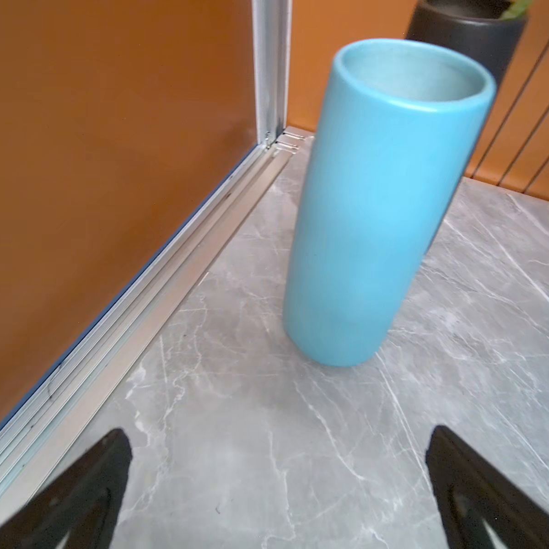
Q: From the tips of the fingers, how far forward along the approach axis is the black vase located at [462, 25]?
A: roughly 174 mm
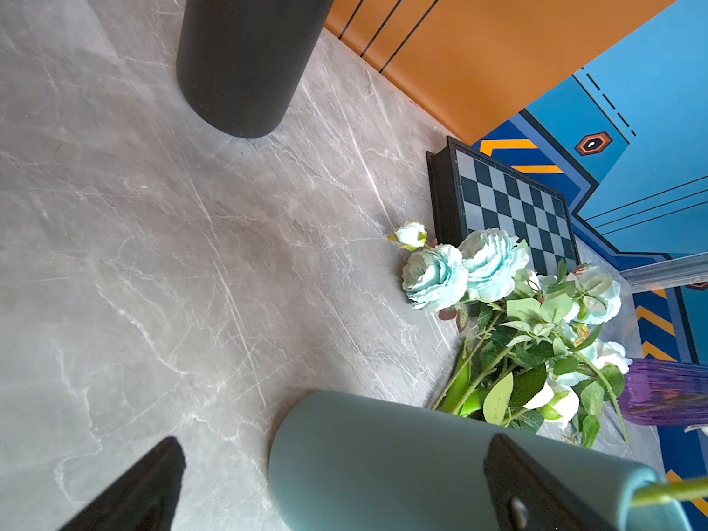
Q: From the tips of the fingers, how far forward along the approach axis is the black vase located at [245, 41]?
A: roughly 198 mm
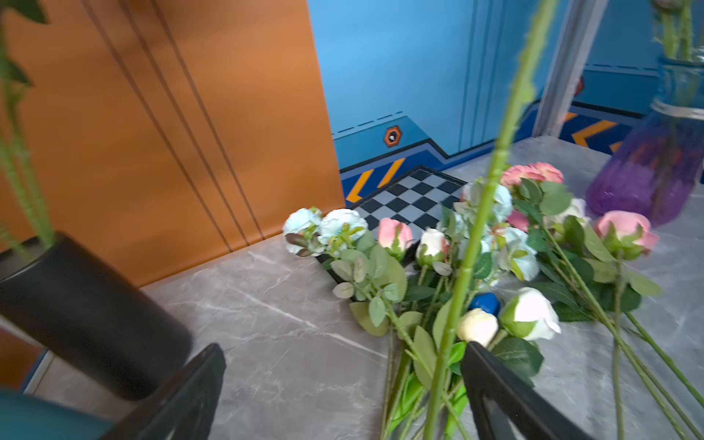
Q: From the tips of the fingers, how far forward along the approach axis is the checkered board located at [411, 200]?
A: roughly 379 mm
